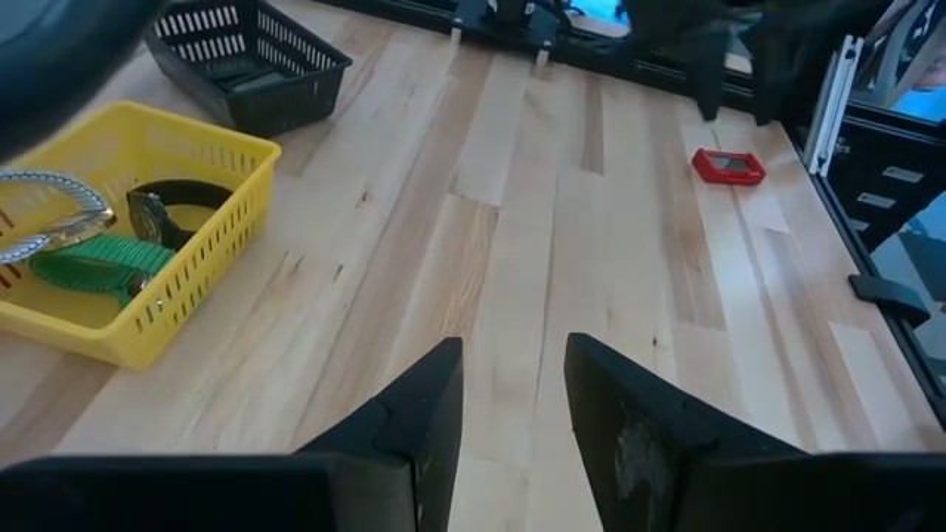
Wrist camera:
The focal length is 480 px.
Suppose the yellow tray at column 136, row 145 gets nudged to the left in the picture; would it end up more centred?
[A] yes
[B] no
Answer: B
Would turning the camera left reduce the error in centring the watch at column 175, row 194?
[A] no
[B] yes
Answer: B
